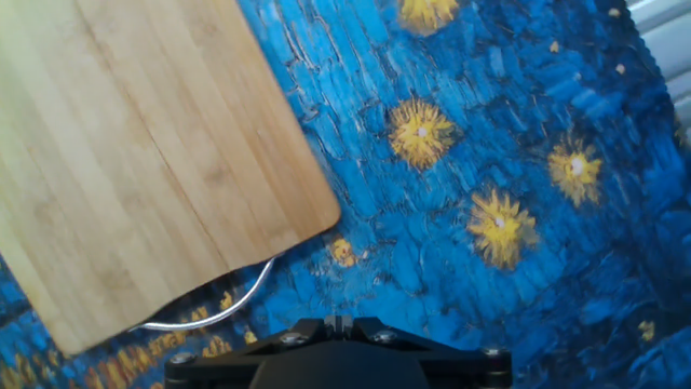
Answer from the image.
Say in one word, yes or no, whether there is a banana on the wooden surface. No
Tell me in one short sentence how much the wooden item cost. I can't tell its price from the photo.
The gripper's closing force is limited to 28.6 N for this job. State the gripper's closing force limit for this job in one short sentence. The closing force limit is 28.6 N.
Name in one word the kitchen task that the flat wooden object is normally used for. Cutting
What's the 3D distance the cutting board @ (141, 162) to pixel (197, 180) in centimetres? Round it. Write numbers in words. four centimetres
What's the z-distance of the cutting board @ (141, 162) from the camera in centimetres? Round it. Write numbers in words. thirty-five centimetres
